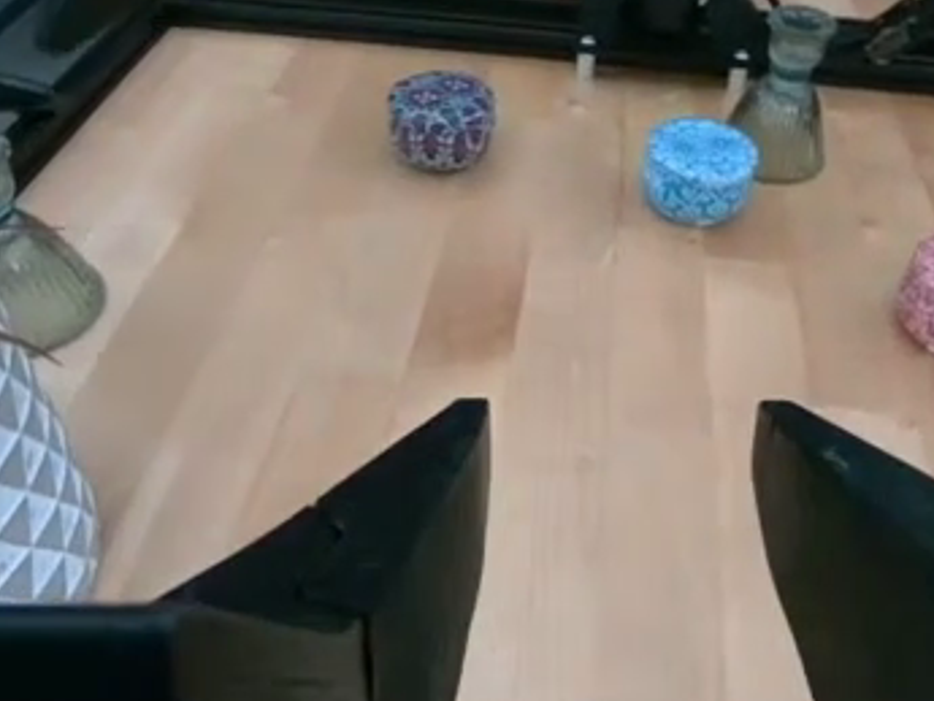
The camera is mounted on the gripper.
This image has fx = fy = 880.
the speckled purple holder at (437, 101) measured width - 2.4 in
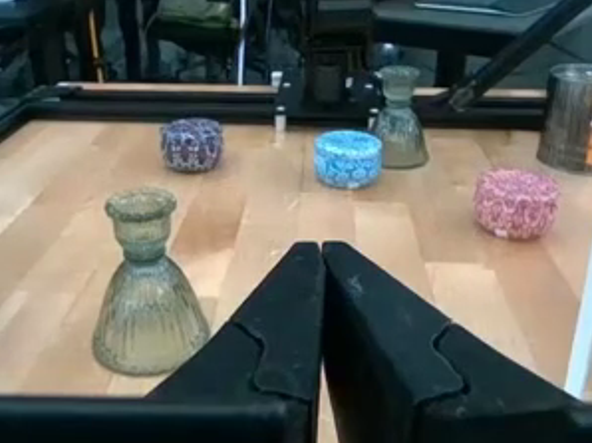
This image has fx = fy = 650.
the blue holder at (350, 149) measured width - 2.4 in
